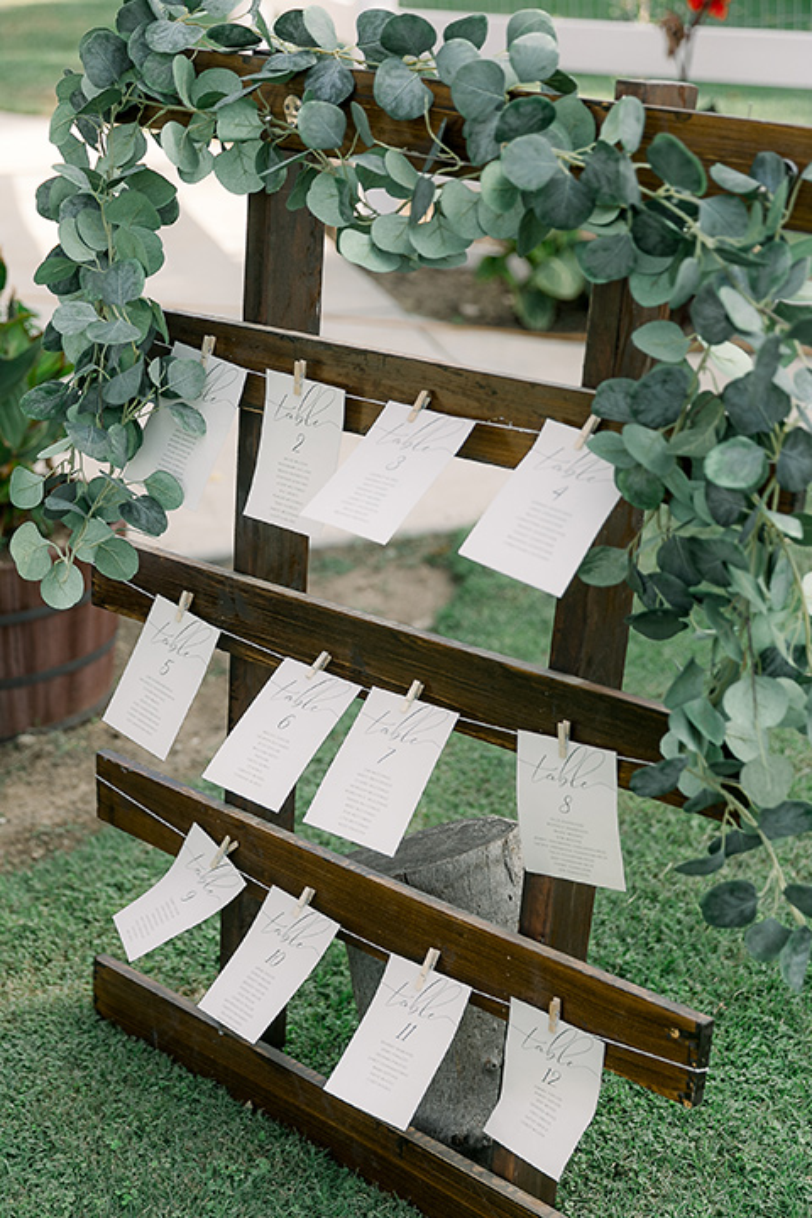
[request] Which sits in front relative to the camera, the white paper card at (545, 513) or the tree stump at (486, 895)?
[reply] the white paper card
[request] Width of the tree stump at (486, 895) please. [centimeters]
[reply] 23.3 centimeters
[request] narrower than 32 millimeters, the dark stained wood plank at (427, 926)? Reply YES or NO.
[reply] NO
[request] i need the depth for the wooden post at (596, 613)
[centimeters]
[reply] 237.4 centimeters
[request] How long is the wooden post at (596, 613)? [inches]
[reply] 50.2 inches
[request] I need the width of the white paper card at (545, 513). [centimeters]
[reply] 11.5 centimeters
